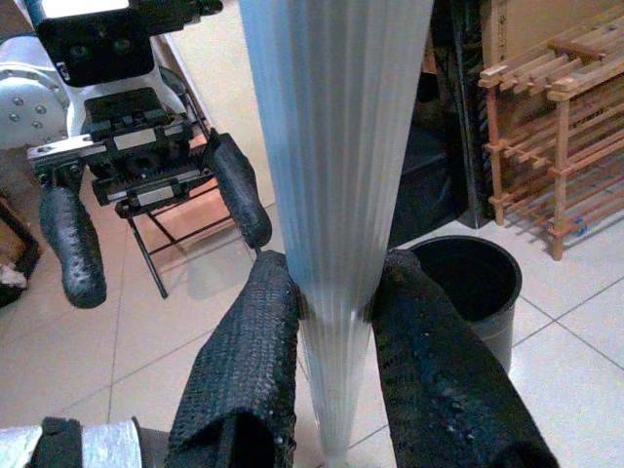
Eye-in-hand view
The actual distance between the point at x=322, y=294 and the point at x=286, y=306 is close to 0.4 in.
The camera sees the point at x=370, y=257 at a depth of 2.9 in.
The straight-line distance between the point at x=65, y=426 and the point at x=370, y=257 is 12.8 in.
